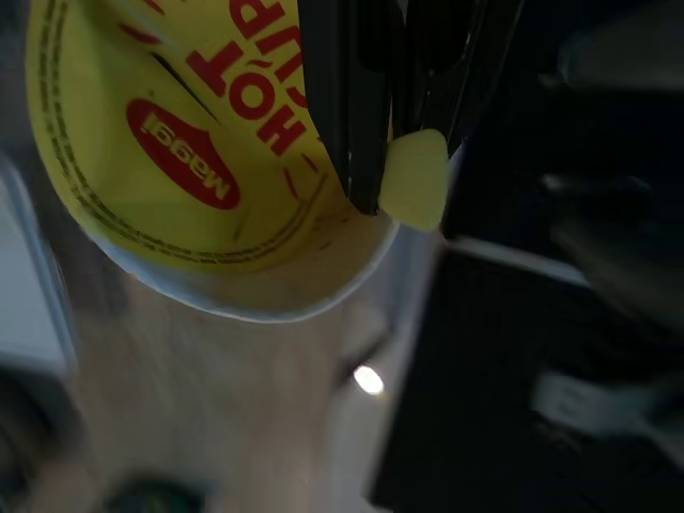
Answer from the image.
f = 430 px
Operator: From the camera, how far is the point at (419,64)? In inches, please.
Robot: 2.7
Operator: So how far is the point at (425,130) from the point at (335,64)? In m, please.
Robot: 0.021
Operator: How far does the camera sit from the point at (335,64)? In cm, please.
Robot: 6.4
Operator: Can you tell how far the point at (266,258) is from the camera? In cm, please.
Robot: 12.5
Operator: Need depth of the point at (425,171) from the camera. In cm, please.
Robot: 8.0
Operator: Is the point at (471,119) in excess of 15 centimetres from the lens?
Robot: No
